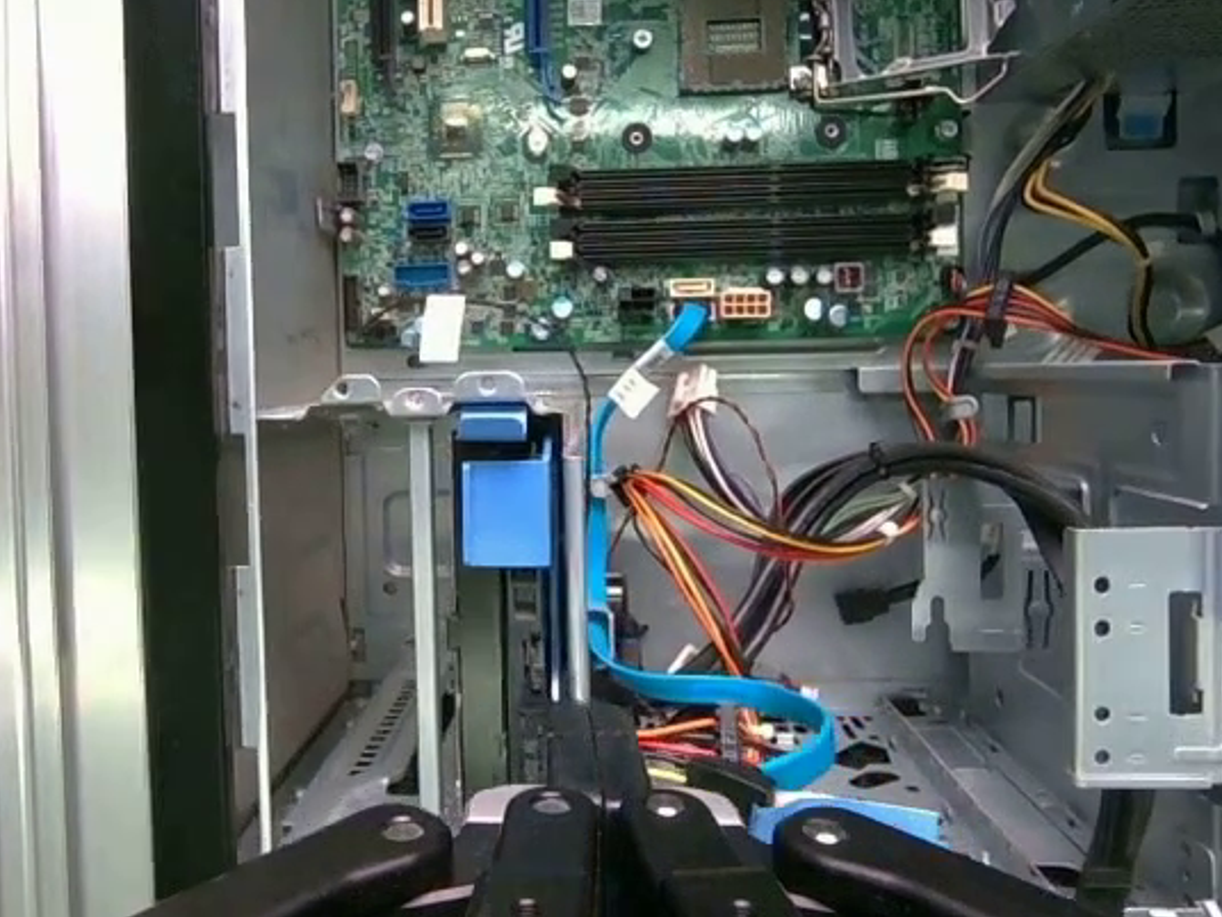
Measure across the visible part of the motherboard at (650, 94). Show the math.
True size ~ 24.2 cm
Edges: (338, 94), (956, 94)
Size in pixels = 956 - 338 = 618 px
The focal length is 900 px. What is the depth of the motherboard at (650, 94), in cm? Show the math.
Depth = focal length * true size / size in pixels = 900 * 24.2 / 618 = 35.2 cm
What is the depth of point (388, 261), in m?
0.365
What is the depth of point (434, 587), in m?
0.231
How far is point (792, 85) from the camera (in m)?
0.351
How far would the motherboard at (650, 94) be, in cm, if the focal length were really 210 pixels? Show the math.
Depth = focal length * true size / size in pixels = 210 * 24.2 / 618 = 8.2 cm
